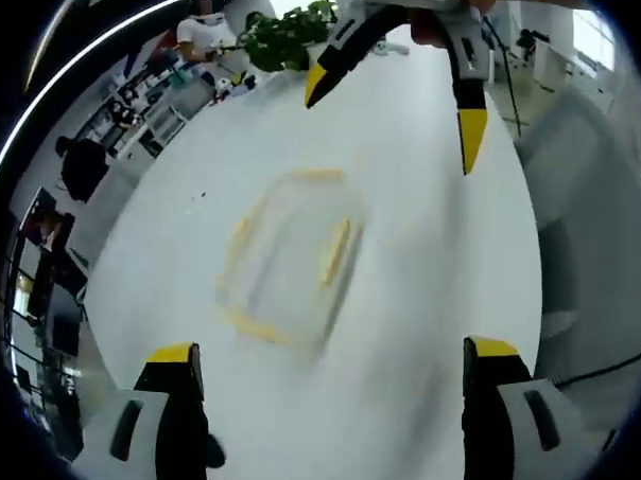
1. Where along the depth axis is the white table near (411, 303), counting from the camera?
I'd estimate 21.6 centimeters.
2. How far is point (254, 213) from me, looking through this camera?
Close to 34.8 centimeters.
3. Give me the direct distance from the white table near (411, 303) to point (305, 185).
Roughly 23.1 centimeters.
4. How far into the scene is point (208, 219), counting from the camera?
The depth is 38.1 centimeters.
